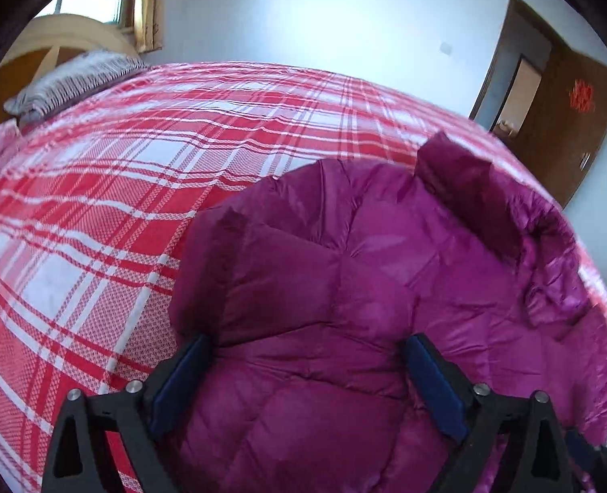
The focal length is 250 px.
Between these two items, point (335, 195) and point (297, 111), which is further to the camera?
point (297, 111)

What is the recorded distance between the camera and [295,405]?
7.4 centimetres

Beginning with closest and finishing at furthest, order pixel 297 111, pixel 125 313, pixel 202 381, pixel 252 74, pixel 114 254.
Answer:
pixel 202 381 → pixel 125 313 → pixel 114 254 → pixel 297 111 → pixel 252 74

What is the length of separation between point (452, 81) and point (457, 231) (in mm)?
2110

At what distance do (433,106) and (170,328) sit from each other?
1081mm

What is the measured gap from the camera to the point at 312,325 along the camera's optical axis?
9.3cm

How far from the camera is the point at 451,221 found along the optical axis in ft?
0.48

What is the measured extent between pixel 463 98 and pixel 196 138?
2203 mm

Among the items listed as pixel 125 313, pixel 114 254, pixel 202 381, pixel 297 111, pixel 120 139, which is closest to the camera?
pixel 202 381

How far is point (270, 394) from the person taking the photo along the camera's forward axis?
0.255 feet

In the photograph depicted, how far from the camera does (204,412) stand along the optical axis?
70mm

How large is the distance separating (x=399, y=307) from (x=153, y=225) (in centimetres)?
15.8

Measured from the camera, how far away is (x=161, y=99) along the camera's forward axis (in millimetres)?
341

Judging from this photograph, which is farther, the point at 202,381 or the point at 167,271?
the point at 167,271

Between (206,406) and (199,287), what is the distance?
0.155 ft

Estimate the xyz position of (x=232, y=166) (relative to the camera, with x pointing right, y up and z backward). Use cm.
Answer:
(-6.1, 7.0, -20.2)

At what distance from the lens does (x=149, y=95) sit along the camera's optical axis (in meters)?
0.37

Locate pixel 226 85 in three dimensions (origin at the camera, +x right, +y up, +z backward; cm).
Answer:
(-16.4, 34.8, -43.0)

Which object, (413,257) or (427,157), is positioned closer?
(413,257)

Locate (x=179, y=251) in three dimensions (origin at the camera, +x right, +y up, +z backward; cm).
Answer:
(-7.5, -0.2, -13.7)

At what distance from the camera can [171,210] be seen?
0.520 ft

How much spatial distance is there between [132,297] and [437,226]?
18.4 centimetres

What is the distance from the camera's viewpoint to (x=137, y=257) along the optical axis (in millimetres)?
129
